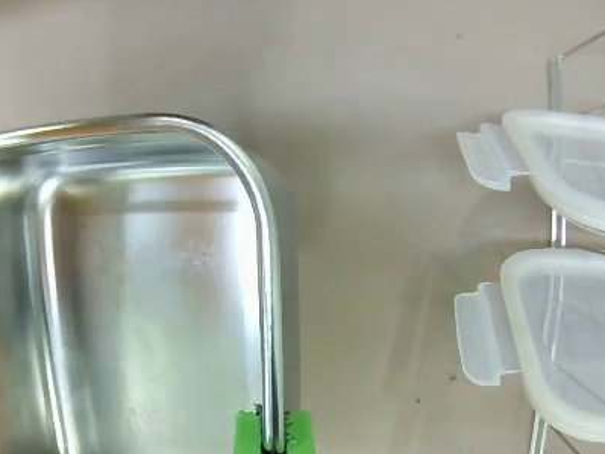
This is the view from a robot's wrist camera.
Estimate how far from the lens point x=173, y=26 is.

0.336 m

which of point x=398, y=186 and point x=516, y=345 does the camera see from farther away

Point x=398, y=186

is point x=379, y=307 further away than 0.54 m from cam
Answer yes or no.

No

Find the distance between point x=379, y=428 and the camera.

0.338 m

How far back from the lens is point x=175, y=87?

0.338 m

